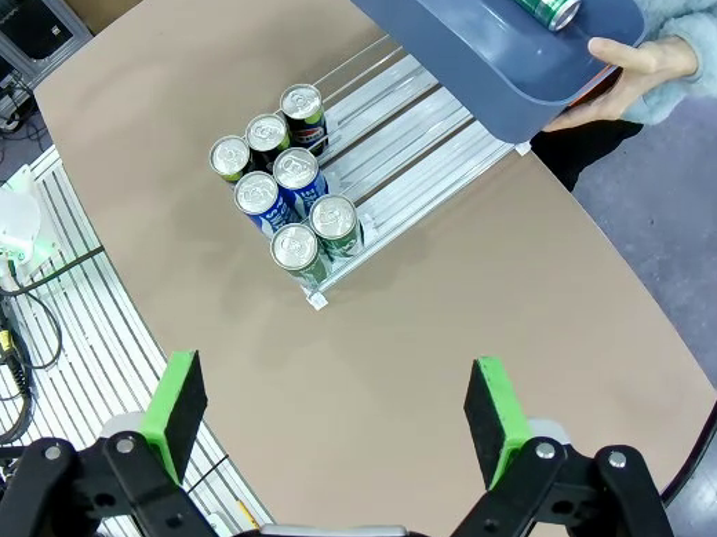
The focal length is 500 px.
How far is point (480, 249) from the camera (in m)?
0.649
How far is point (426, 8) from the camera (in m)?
0.399
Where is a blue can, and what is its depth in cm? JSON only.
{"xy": [259, 198], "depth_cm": 55.7}
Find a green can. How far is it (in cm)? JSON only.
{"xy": [553, 3], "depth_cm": 43.0}
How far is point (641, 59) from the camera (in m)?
0.367
